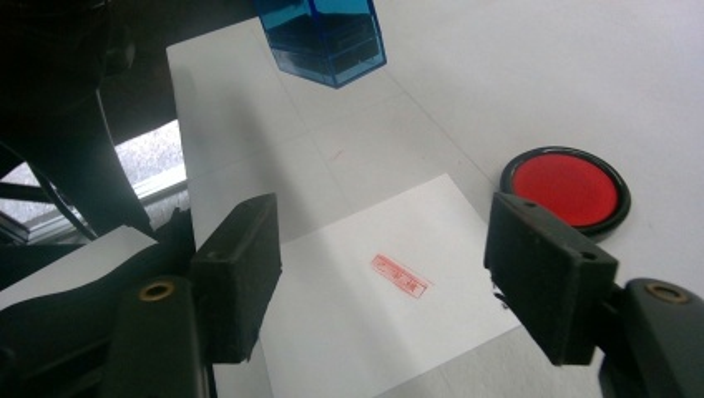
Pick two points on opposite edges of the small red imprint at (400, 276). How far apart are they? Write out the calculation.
True span ~ 3.5 cm
Endpoints: (373, 258), (423, 292)
Span in pixels = sqrt((423 - 373)**2 + (292 - 258)**2) = 60 px
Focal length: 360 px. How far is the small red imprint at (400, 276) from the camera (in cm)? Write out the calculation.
Distance = focal length * true span / span in pixels = 360 * 3.5 / 60 = 21.0 cm
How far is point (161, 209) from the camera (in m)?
1.145
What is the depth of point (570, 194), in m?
0.209
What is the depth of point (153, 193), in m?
1.196
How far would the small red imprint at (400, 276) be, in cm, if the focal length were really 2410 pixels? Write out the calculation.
Distance = focal length * true span / span in pixels = 2410 * 3.5 / 60 = 140.6 cm
